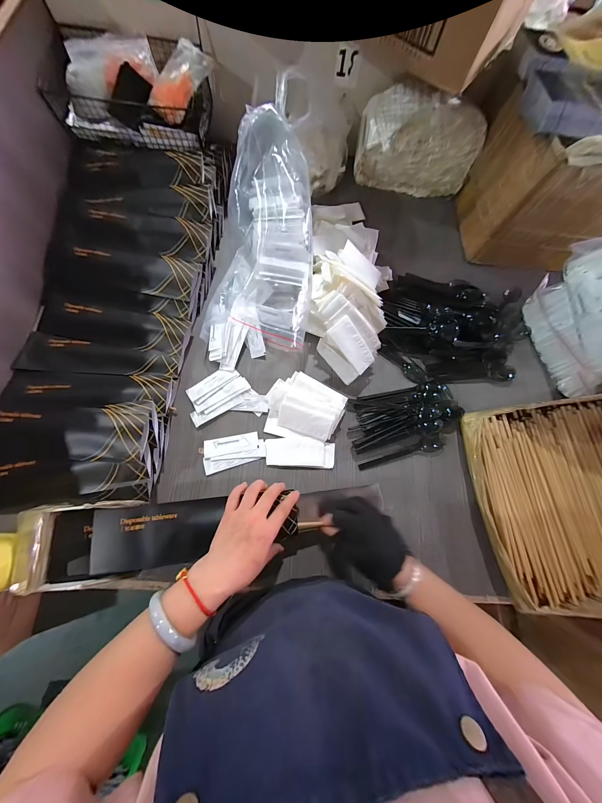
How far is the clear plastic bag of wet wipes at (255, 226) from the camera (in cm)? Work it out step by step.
Edge pixels: (252, 108), (207, 340)
Actual size ~ 40.2 cm
Apparent size = sqrt((252 - 207)**2 + (340 - 108)**2) = 236 px
Focal length ~ 260 px
Depth = focal length * actual size / apparent size = 260 * 40.2 / 236 = 44.3 cm
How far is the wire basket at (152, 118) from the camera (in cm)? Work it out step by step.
Edge pixels: (38, 79), (212, 100)
Actual size ~ 33.7 cm
Apparent size = sqrt((212 - 38)**2 + (100 - 79)**2) = 175 px
Depth = focal length * actual size / apparent size = 260 * 33.7 / 175 = 50.1 cm
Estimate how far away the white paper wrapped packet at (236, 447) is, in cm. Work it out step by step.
Edge pixels: (203, 451), (262, 441)
Actual size ~ 10.4 cm
Apparent size = sqrt((262 - 203)**2 + (451 - 441)**2) = 60 px
Depth = focal length * actual size / apparent size = 260 * 10.4 / 60 = 45.1 cm
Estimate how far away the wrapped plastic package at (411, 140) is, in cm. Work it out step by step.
Edge pixels: (360, 120), (481, 149)
Actual size ~ 27.8 cm
Apparent size = sqrt((481 - 360)**2 + (149 - 120)**2) = 124 px
Depth = focal length * actual size / apparent size = 260 * 27.8 / 124 = 58.3 cm
